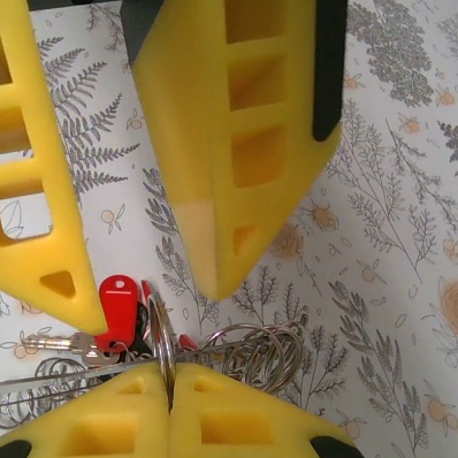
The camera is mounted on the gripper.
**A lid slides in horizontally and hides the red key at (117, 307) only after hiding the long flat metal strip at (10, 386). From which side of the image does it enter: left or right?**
left

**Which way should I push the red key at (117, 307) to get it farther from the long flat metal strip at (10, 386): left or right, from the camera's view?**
right

